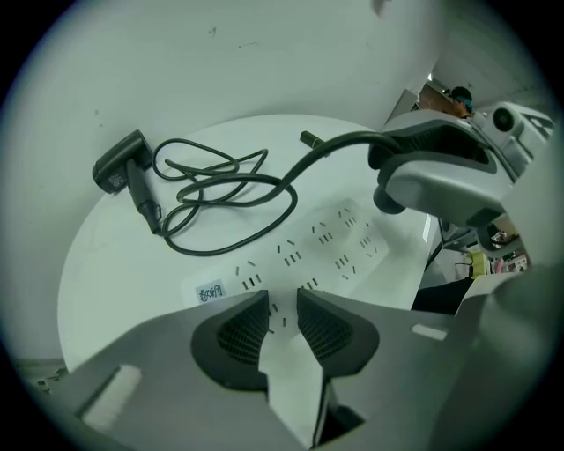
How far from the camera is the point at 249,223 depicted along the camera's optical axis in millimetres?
157

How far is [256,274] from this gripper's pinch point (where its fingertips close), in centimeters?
3.3

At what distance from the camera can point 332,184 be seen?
0.675 feet

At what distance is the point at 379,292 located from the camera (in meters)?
0.132

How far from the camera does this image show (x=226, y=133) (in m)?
0.238

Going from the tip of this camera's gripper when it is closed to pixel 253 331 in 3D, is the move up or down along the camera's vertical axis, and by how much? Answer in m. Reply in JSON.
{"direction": "down", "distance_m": 0.027}

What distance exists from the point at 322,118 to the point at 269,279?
0.468 m

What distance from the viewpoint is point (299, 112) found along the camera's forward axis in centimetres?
36.5

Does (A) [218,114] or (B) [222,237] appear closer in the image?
(B) [222,237]

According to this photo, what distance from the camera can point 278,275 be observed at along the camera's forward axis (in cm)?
11.9

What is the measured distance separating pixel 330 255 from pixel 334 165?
0.183 metres

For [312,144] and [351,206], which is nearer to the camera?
[351,206]

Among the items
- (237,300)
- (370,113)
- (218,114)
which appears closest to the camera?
(237,300)

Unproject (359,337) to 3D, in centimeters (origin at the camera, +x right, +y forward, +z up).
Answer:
(2.9, 3.7, -4.3)

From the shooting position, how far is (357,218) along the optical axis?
0.158 meters

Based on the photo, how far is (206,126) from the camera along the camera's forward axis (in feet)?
0.800

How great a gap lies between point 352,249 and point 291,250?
7.2cm

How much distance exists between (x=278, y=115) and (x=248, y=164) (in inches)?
8.95

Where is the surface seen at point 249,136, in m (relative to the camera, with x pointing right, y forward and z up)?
(-0.067, 0.241, 0.184)

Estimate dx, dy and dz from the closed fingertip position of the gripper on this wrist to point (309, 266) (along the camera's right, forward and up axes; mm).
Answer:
(19, 16, 12)

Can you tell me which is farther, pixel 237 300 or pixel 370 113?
pixel 370 113

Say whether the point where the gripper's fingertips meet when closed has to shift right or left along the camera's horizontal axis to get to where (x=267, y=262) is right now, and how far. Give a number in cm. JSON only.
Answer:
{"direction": "left", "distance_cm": 2.2}

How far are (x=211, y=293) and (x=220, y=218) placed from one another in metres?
0.088

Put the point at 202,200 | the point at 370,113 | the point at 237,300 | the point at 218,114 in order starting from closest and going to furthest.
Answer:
1. the point at 237,300
2. the point at 202,200
3. the point at 218,114
4. the point at 370,113

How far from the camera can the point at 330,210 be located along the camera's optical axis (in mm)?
158

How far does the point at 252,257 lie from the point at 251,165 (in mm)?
154

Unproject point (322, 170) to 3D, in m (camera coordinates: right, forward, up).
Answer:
(0.070, 0.219, 0.096)
